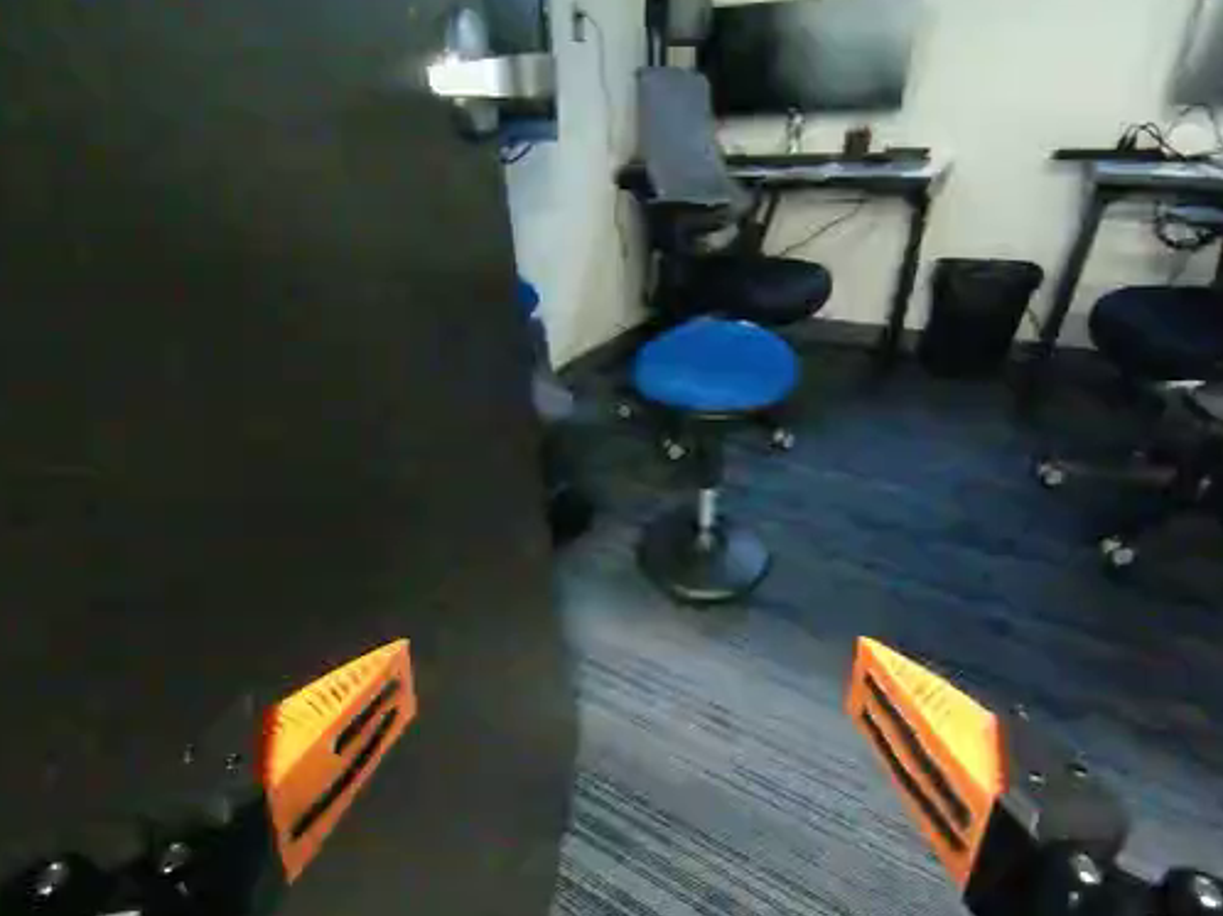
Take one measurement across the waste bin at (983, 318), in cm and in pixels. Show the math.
Physical span ≈ 33.1 cm
Endpoints: (930, 308), (1016, 325)
Apparent span = √((1016 - 930)² + (325 - 308)²) = 88 px
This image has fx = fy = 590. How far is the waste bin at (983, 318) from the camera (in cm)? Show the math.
Depth = focal length · physical span / apparent span = 590 · 33.1 / 88 = 221.9 cm
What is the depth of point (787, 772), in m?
1.038
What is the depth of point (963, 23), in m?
2.051
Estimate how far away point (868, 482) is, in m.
1.801
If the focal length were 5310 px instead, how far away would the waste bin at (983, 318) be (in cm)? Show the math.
Depth = focal length · physical span / apparent span = 5310 · 33.1 / 88 = 1997.3 cm
